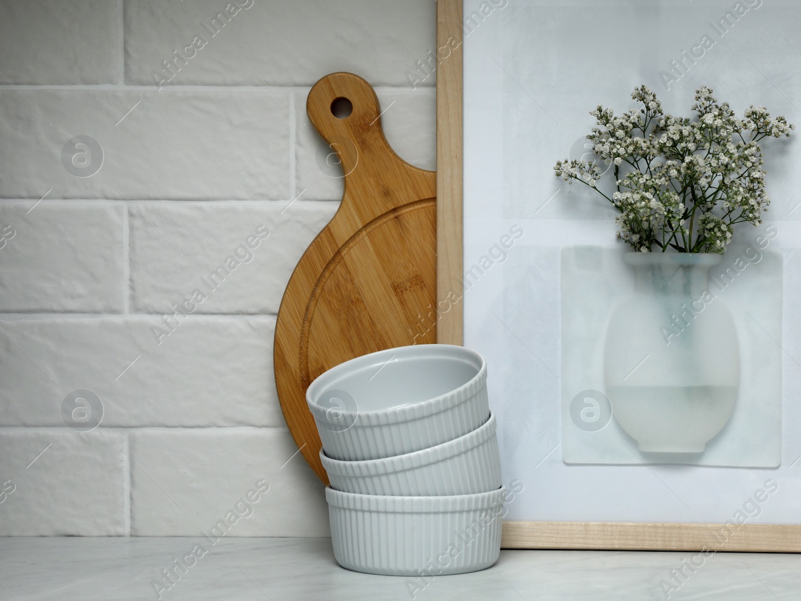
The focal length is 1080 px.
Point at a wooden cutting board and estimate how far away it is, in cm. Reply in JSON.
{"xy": [356, 258], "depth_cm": 65.4}
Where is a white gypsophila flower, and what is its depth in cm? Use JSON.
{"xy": [680, 170], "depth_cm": 61.4}
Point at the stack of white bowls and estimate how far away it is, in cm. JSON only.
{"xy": [411, 460], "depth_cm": 56.8}
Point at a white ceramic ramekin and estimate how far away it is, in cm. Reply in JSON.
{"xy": [399, 402], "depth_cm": 62.8}
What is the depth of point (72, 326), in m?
0.67
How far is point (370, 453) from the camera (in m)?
0.57
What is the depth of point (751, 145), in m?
0.62
